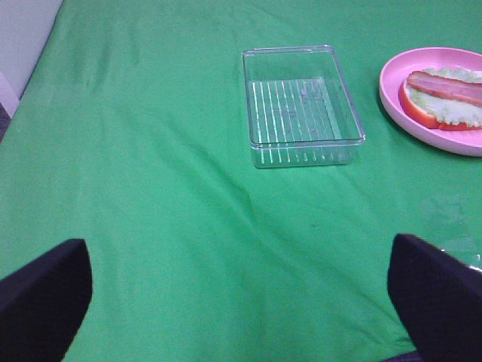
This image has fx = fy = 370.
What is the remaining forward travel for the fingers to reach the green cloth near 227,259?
22.3 cm in the pointing direction.

